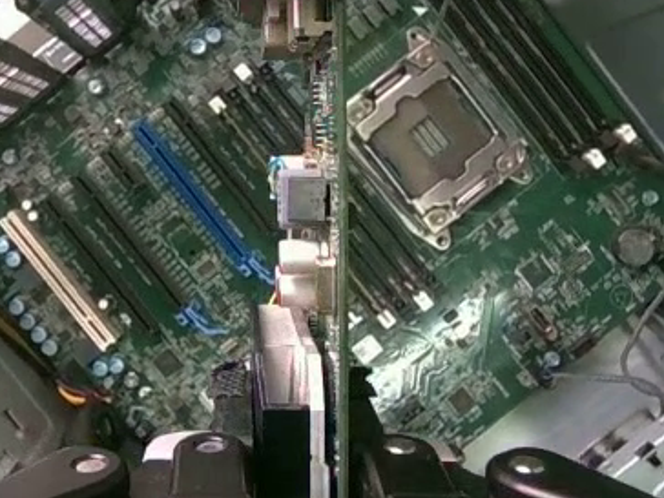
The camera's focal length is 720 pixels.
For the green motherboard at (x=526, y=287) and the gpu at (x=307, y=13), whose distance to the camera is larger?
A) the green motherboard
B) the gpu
A) the green motherboard
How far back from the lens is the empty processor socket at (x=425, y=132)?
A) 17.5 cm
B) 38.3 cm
B) 38.3 cm
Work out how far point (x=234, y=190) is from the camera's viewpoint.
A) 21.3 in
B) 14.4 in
B) 14.4 in
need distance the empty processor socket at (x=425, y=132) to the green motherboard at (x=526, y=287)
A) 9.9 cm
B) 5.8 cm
A) 9.9 cm
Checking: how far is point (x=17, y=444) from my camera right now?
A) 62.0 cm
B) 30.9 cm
B) 30.9 cm
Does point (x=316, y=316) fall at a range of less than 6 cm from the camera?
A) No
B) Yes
A) No
